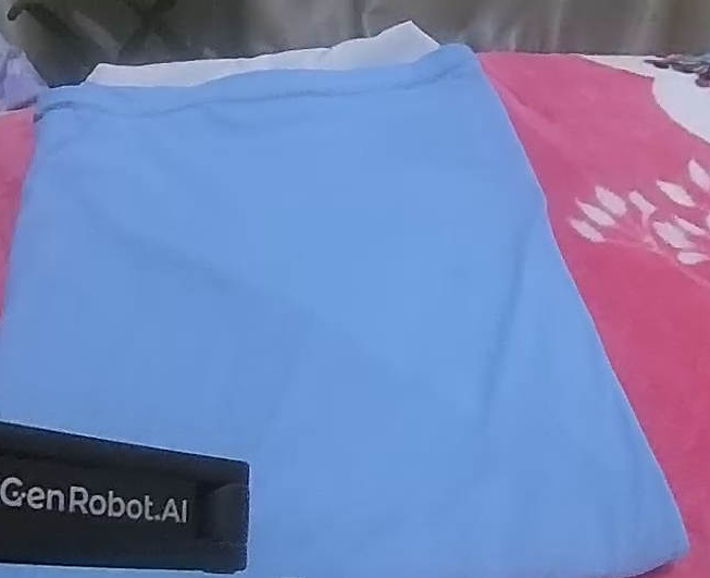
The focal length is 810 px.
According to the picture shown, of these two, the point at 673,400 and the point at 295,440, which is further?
the point at 673,400

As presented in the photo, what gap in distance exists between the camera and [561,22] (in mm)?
1416

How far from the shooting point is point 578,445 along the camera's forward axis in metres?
0.279

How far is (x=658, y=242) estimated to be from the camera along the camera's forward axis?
38.8 cm

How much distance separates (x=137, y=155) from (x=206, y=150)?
0.112ft

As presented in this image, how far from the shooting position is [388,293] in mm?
321

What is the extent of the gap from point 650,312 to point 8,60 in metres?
0.793

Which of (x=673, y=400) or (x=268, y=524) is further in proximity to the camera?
(x=673, y=400)

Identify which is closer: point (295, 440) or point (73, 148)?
point (295, 440)

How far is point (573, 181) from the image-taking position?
0.418 meters

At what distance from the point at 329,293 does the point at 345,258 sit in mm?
20

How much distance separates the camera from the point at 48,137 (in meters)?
0.394

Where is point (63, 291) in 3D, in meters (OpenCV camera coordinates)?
(-0.123, -0.002, 0.328)

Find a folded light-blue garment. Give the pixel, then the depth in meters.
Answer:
(315,328), 0.310 meters

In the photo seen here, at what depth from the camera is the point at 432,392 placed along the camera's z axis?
11.49 inches

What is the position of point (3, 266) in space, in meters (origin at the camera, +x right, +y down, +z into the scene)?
(-0.176, -0.016, 0.381)

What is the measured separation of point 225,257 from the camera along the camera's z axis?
0.336 meters

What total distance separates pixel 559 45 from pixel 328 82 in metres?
1.145
